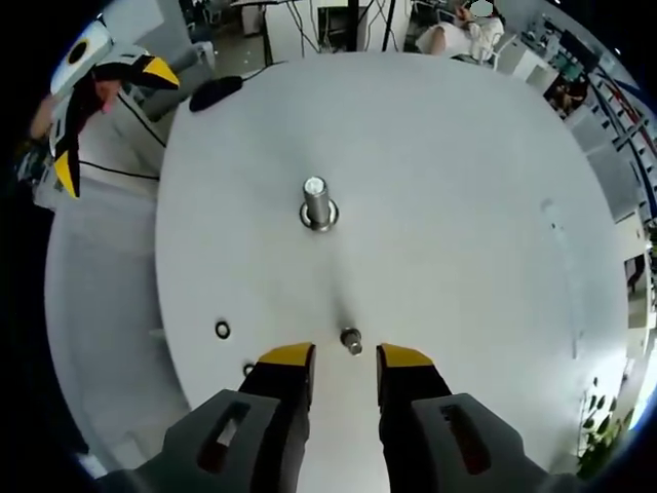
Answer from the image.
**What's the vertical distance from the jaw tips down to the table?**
Approx. 7.0 centimeters

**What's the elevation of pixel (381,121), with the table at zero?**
Approx. 0.0 centimeters

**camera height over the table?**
Approx. 20.6 centimeters

